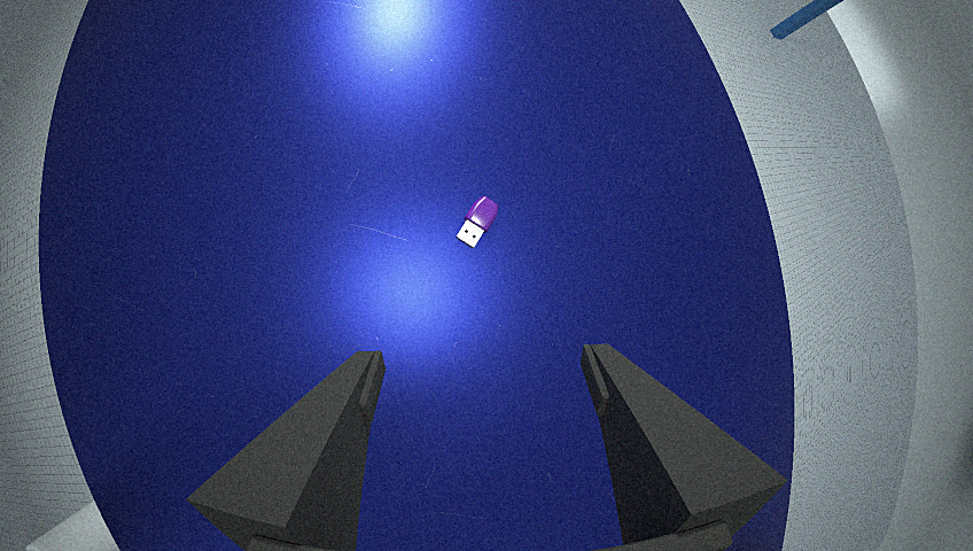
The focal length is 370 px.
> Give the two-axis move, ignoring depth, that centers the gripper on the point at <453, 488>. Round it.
2 cm left / 14 cm down
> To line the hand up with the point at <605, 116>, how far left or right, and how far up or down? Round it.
10 cm right / 6 cm up
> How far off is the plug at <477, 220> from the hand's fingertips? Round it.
12 cm
